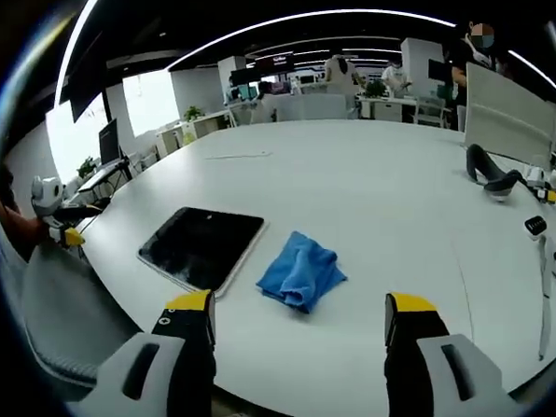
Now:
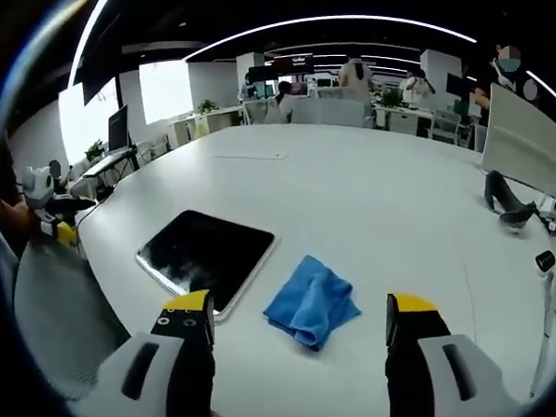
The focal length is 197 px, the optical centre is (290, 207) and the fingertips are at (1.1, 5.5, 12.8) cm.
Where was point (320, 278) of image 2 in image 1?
[305, 249]
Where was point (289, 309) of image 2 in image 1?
[280, 279]
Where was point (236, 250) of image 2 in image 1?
[229, 236]
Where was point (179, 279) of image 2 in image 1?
[179, 267]
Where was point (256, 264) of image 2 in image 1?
[247, 245]
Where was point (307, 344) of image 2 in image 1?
[296, 306]
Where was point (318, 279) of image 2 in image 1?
[304, 250]
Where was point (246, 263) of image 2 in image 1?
[239, 245]
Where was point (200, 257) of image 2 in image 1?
[196, 245]
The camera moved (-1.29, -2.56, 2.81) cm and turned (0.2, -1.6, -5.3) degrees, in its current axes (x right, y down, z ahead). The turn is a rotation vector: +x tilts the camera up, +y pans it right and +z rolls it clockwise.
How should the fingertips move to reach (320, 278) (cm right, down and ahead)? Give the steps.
Same point in image 1: (305, 249)
Lens distortion: too large to triangulate
Estimated depth ≈ 20.0 cm
Right of the camera ≈ 3.2 cm
Down from the camera ≈ 7.6 cm
From the fingertips = (right, down, depth) - fingertips = (3.2, 7.6, 20.0) - (1.1, 5.5, 12.8) = (2.1, 2.1, 7.2) cm
Between the fingers? no
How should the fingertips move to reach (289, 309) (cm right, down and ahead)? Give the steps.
Same point in image 1: (280, 279)
Lens distortion: too large to triangulate
Estimated depth ≈ 19.0 cm
Right of the camera ≈ -0.1 cm
Down from the camera ≈ 10.8 cm
From the fingertips = (right, down, depth) - fingertips = (-0.1, 10.8, 19.0) - (1.1, 5.5, 12.8) = (-1.2, 5.3, 6.2) cm
Between the fingers? no
